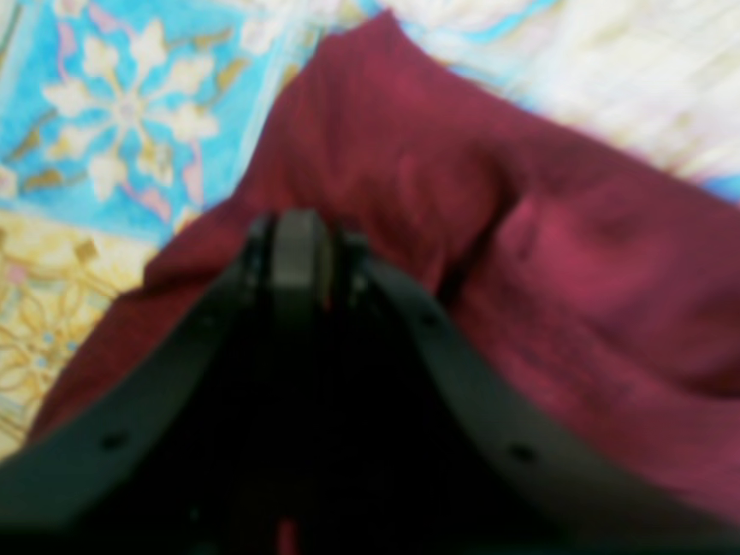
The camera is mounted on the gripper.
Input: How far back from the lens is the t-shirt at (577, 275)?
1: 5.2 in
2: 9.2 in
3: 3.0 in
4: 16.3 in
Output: 1
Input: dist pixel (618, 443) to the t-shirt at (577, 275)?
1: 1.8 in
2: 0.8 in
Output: 1
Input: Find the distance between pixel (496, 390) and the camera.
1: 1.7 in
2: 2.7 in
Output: 2
